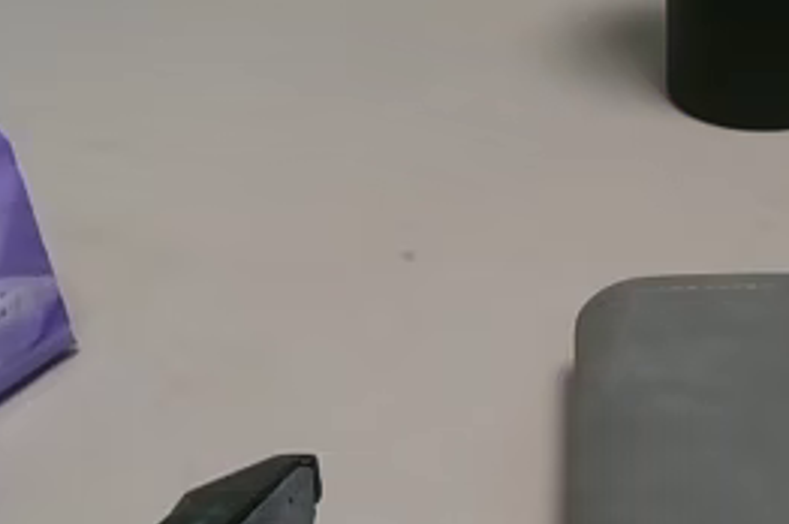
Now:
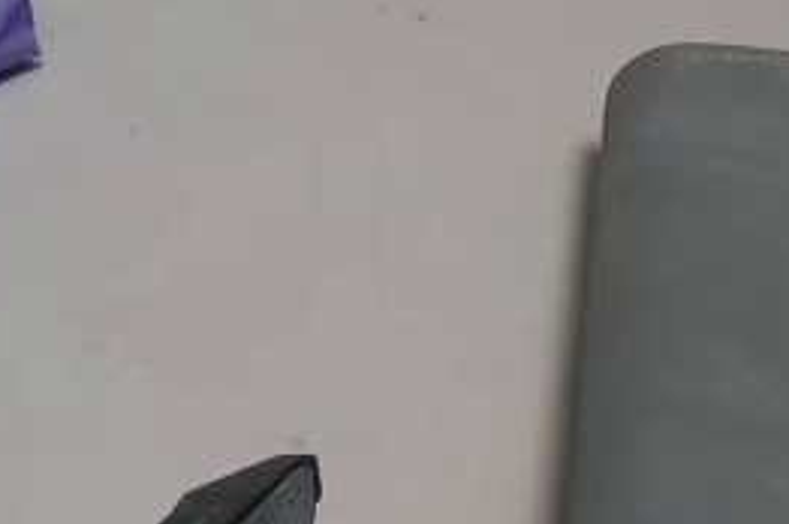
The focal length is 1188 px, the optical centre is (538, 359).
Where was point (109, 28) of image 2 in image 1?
[133, 305]
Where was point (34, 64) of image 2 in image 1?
[72, 351]
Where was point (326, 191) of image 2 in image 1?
[336, 445]
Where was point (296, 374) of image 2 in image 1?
out of view
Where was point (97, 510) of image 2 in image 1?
out of view
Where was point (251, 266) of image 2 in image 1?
out of view
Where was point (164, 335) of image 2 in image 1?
out of view
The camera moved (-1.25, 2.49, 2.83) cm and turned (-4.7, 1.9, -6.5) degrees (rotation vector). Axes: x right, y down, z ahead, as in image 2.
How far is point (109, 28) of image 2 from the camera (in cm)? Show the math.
In image 1: (133, 305)
Lens distortion: small
With the camera's turn undone = (133, 305) rotated by (4.7, -1.9, 6.5) degrees = (99, 157)
Parallax in y = 157 - 28 = 129 px
Pixels from centre = 157 - 359 = -202 px
Depth = (focal length × move down - pixels from centre × move ahead) / parallax = (1188 × 2.49 - (-202) × 2.83) / 129 = (2958.12 - (-571.66)) / 129 = 3529.78 / 129 = 27.4 cm
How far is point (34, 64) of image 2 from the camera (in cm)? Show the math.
In image 1: (72, 351)
Lens distortion: small
With the camera's turn undone = (72, 351) rotated by (4.7, -1.9, 6.5) degrees = (33, 197)
Parallax in y = 197 - 64 = 133 px
Pixels from centre = 197 - 359 = -162 px
Depth = (focal length × move down - pixels from centre × move ahead) / parallax = (1188 × 2.49 - (-162) × 2.83) / 133 = (2958.12 - (-458.46)) / 133 = 3416.58 / 133 = 25.7 cm
